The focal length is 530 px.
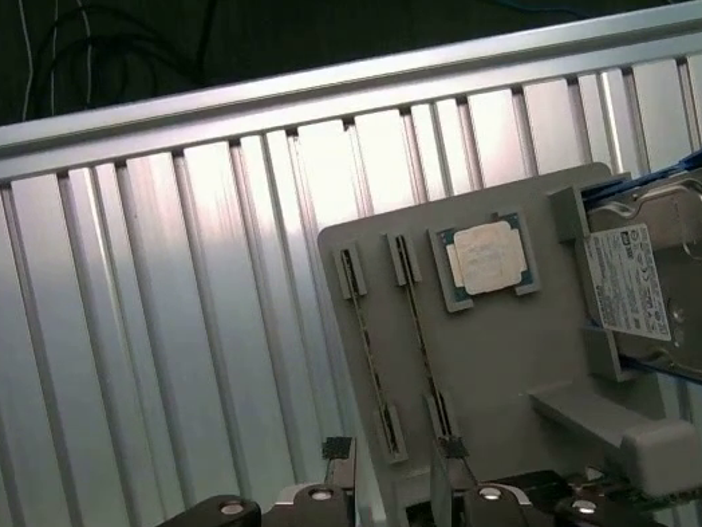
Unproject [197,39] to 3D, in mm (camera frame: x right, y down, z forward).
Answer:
(-345, -503, 1223)

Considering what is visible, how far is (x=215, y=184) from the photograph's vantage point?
1.213 feet

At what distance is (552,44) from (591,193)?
0.385ft

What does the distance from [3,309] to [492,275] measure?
33.5 cm

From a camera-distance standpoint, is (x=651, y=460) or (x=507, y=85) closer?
(x=651, y=460)

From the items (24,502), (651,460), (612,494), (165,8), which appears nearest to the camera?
(651,460)

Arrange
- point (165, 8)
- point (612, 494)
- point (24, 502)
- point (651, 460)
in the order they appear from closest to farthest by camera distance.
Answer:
point (651, 460)
point (612, 494)
point (24, 502)
point (165, 8)

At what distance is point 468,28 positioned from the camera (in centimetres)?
122.1

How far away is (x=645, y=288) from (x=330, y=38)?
1.09m

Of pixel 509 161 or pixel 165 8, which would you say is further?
pixel 165 8

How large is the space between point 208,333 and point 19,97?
1.18 metres

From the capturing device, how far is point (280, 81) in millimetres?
371

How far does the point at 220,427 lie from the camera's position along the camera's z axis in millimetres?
362

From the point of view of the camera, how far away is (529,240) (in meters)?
0.36

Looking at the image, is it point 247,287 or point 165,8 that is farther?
point 165,8

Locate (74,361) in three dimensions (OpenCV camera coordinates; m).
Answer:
(-0.191, 0.068, 0.365)

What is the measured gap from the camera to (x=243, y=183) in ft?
1.23

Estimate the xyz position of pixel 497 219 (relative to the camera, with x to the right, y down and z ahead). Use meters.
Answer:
(0.097, -0.029, 0.349)

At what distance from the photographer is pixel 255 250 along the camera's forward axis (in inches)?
14.62

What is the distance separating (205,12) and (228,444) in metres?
1.07

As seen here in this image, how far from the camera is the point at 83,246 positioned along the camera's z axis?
368mm

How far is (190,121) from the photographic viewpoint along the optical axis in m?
0.37

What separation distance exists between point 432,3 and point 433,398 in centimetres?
111.9
